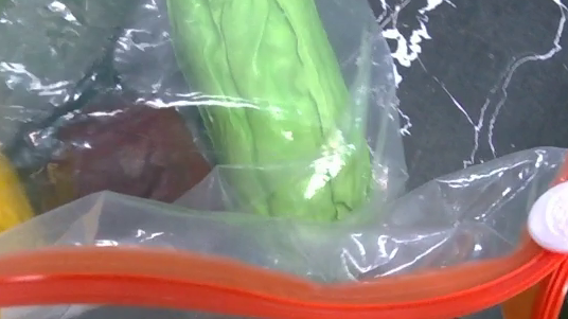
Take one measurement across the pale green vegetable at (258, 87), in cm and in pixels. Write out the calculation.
Real size ≈ 4.9 cm
Edges: (199, 111), (336, 58)
Size in the image = √((336 − 199)² + (111 − 58)²) = 147 px
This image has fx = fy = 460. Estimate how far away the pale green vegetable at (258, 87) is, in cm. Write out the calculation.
Depth = focal length × real size ÷ size in the image = 460 × 4.9 ÷ 147 = 15.3 cm
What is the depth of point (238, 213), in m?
0.139
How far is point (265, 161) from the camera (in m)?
0.144
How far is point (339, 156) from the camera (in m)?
0.145
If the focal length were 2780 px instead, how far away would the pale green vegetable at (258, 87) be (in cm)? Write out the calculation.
Depth = focal length × real size ÷ size in the image = 2780 × 4.9 ÷ 147 = 92.7 cm
